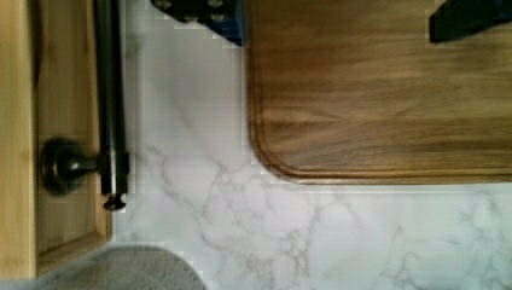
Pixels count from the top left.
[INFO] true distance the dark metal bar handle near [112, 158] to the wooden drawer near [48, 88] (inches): 3.1
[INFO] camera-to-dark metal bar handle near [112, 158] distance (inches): 12.2
